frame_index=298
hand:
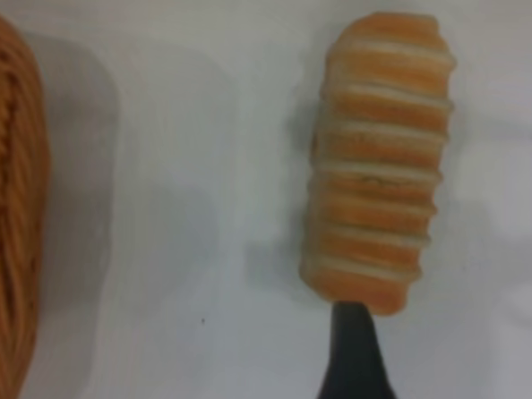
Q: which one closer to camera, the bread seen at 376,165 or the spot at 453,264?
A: the bread seen at 376,165
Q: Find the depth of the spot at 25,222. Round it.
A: 0.21 meters
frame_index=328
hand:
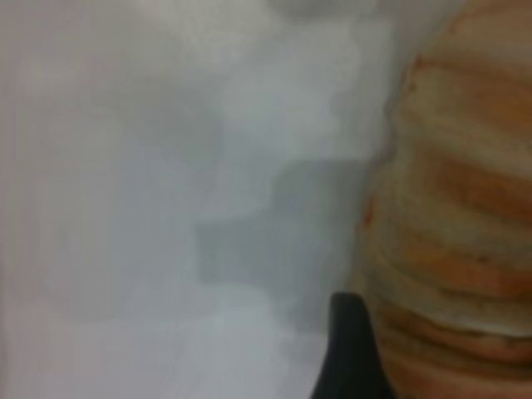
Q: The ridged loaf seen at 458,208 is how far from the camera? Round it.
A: 0.11 meters
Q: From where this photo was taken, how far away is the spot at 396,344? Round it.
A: 0.13 meters
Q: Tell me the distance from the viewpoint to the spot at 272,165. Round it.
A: 0.15 meters
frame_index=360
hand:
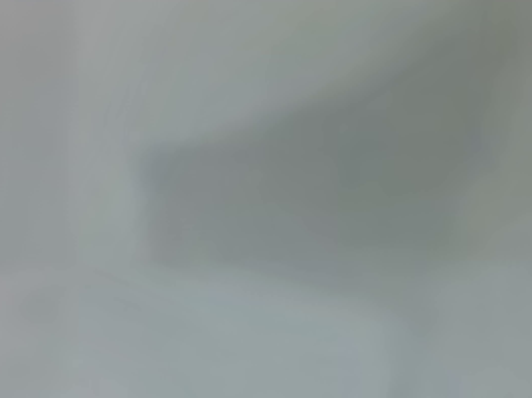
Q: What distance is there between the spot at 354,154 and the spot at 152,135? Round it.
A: 0.03 meters
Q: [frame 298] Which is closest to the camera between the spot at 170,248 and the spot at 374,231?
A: the spot at 374,231
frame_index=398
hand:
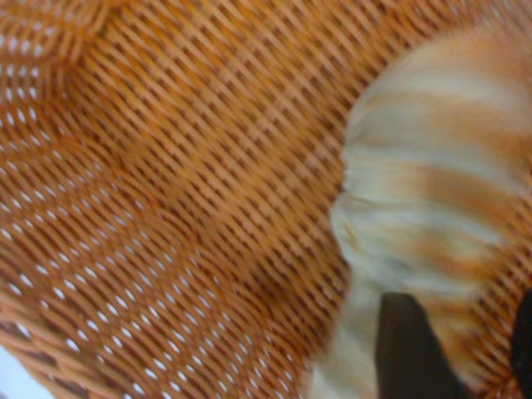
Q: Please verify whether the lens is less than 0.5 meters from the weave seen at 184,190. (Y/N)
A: Y
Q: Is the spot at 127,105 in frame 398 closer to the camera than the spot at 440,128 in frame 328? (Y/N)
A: N
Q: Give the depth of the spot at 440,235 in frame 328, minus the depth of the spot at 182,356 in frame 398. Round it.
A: -0.07 meters
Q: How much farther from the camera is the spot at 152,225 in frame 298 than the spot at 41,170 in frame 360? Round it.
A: 0.09 meters
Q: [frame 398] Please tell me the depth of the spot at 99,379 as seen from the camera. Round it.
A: 0.16 meters
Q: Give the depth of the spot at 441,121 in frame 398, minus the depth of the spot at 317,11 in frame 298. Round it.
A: -0.14 meters
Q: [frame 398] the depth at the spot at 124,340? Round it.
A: 0.18 meters
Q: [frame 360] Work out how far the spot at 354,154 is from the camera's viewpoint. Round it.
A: 0.20 meters
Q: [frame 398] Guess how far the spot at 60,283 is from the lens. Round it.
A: 0.18 meters
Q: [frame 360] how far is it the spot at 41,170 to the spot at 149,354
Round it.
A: 0.04 meters
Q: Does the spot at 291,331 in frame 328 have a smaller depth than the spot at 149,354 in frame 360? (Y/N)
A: Y
